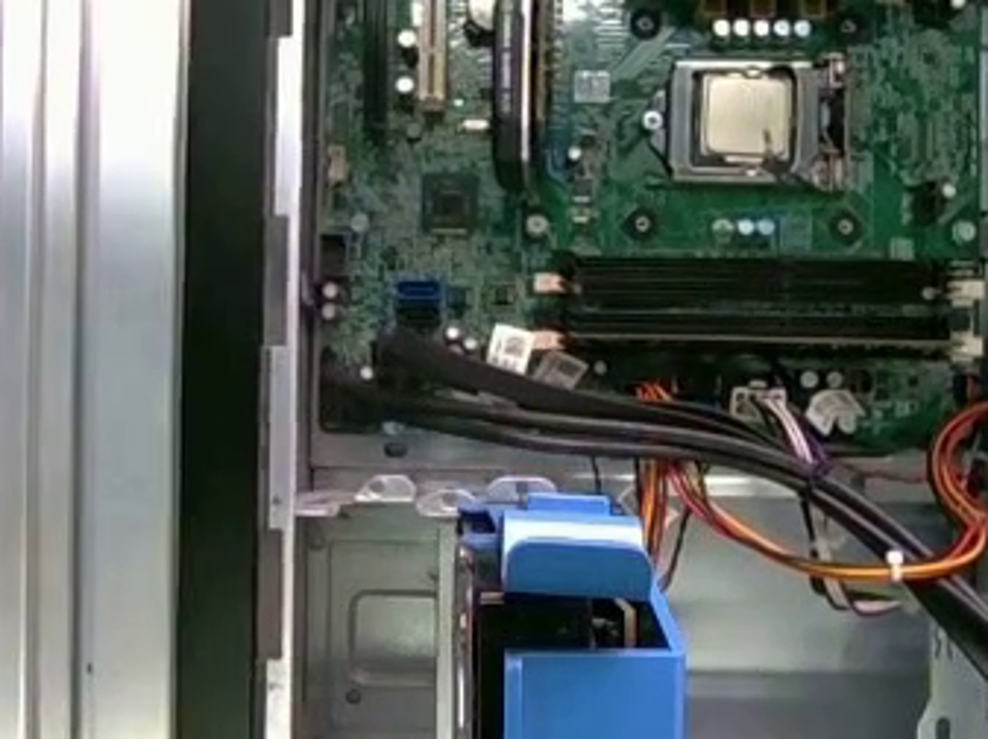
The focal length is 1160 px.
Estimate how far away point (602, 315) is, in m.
0.42
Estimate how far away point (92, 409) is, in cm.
45.4
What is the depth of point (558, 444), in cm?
35.6
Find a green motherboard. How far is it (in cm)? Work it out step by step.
Location: (757, 63)
Edge pixels: (324, 101), (980, 135)
Apparent size = sqrt((980 - 324)^2 + (135 - 101)^2) = 657 px
Physical size: about 24.3 cm
Depth = focal length * physical size / apparent size = 1160 * 24.3 / 657 = 42.9 cm
